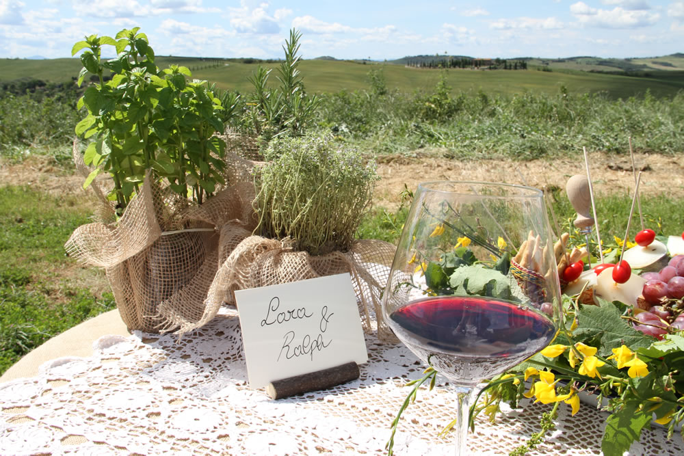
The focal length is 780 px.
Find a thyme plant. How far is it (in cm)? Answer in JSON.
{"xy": [313, 192], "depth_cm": 87.4}
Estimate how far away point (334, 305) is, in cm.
87.8
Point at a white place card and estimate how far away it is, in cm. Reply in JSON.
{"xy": [299, 328], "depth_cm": 85.6}
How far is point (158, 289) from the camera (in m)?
0.948
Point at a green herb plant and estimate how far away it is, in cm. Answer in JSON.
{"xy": [147, 120], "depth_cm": 90.0}
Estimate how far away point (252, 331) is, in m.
0.838
